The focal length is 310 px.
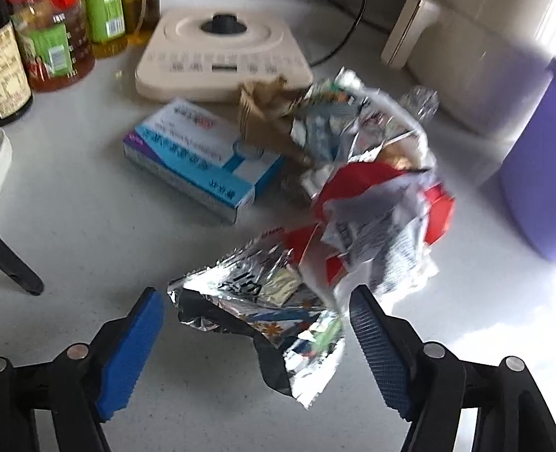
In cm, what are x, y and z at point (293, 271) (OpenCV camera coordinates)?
(0.8, 2.3, 15.4)

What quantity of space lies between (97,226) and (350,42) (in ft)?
1.449

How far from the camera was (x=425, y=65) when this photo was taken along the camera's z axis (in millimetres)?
344

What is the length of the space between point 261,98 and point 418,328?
0.699ft

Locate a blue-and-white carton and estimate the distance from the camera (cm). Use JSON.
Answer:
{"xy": [200, 156], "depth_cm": 20.0}

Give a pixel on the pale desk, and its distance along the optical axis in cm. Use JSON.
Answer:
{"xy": [80, 240], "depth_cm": 17.3}

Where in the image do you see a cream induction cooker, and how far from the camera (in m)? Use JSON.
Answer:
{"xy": [222, 52], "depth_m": 0.276}

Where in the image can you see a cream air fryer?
(499, 36)

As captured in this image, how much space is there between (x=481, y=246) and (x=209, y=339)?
0.241m

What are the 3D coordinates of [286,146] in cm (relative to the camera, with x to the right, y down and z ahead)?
(0.6, -5.5, 21.0)

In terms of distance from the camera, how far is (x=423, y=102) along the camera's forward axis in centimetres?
28.1

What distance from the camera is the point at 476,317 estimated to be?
19.7 centimetres

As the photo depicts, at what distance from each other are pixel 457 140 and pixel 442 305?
22.6 centimetres

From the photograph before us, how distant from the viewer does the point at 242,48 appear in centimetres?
28.7

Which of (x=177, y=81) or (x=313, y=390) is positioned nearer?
(x=313, y=390)

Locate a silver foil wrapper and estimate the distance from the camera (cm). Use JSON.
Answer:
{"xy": [260, 315], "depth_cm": 12.8}

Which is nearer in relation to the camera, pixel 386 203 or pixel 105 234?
pixel 386 203

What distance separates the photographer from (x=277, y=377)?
125mm

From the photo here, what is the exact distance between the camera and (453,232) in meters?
0.238

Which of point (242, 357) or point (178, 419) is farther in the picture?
point (242, 357)

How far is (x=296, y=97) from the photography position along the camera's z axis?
20.7 centimetres

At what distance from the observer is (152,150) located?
0.645 ft
